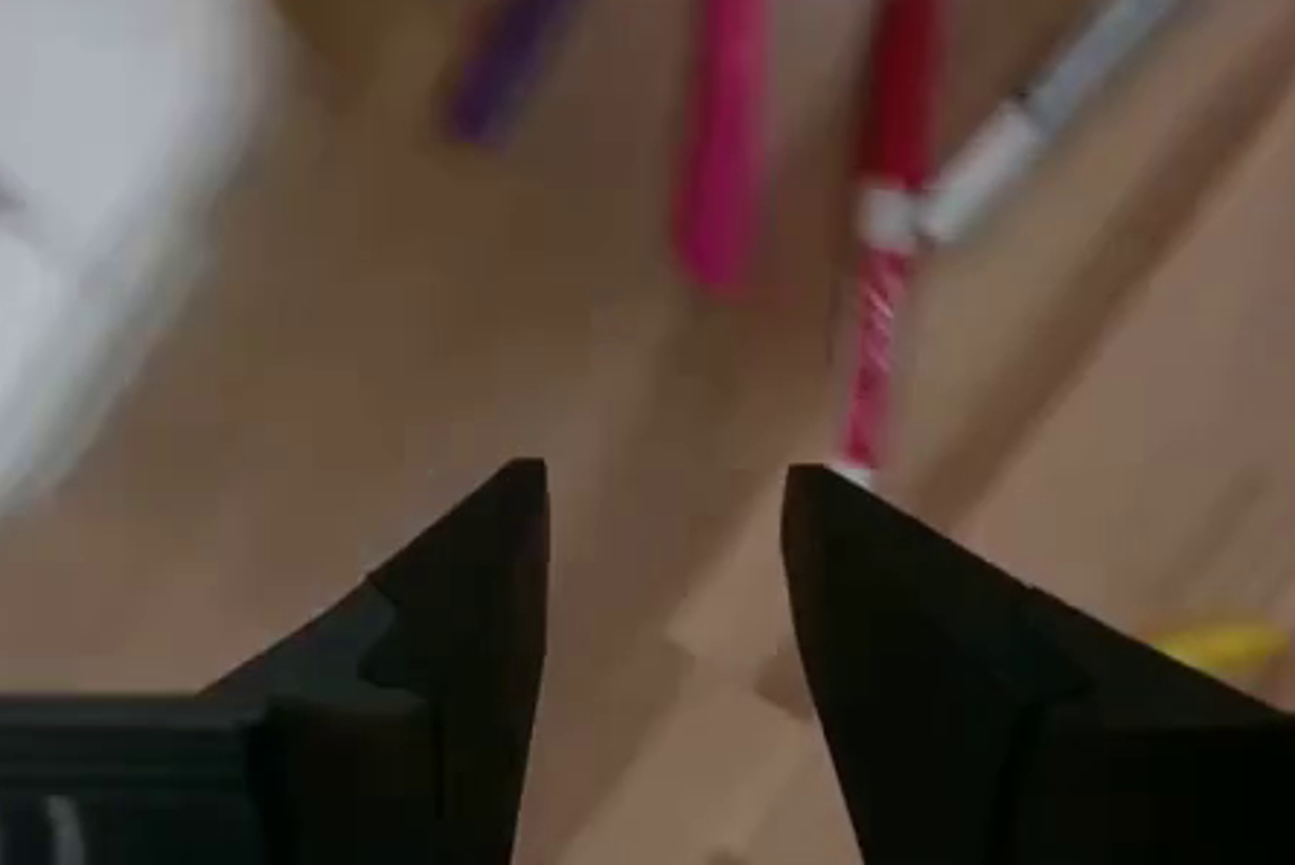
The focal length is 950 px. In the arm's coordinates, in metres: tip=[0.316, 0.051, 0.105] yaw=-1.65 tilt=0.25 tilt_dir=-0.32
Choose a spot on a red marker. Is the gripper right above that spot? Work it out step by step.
Red marker: pixel (889, 184)
Going straight down, the gripper lands at: (618, 386)
Offset right in the image ~ 0.059 m
Offset up in the image ~ 0.045 m
Image right, in the arm's axes = (cos(yaw), sin(yaw)) = (cos(-1.65), sin(-1.65)) = (-0.079, -0.997)
Image up, in the arm's axes = (-sin(yaw), cos(yaw)) = (0.997, -0.079)
Move = offset right * image right + offset up * image up = 0.059 * (-0.079, -0.997) + 0.045 * (0.997, -0.079) = (0.040, -0.062) m
Target = tip + move = (0.316, 0.051) + (0.040, -0.062) = (0.356, -0.011) m
Length of the move = sqrt(0.040**2 + (-0.062)**2) = 0.074 m
Lined up (within 0.02 m)? 0.074 >= 0.02, so no
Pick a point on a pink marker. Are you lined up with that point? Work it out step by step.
Pink marker: pixel (723, 77)
Going straight down, the gripper lands at: (618, 386)
Offset right in the image ~ 0.021 m
Offset up in the image ~ 0.067 m
Image right, in the arm's axes = (cos(yaw), sin(yaw)) = (cos(-1.65), sin(-1.65)) = (-0.079, -0.997)
Image up, in the arm's axes = (-sin(yaw), cos(yaw)) = (0.997, -0.079)
Move = offset right * image right + offset up * image up = 0.021 * (-0.079, -0.997) + 0.067 * (0.997, -0.079) = (0.065, -0.026) m
Target = tip + move = (0.316, 0.051) + (0.065, -0.026) = (0.381, 0.025) m
Length of the move = sqrt(0.065**2 + (-0.026)**2) = 0.070 m
Lined up (within 0.02 m)? 0.070 >= 0.02, so no
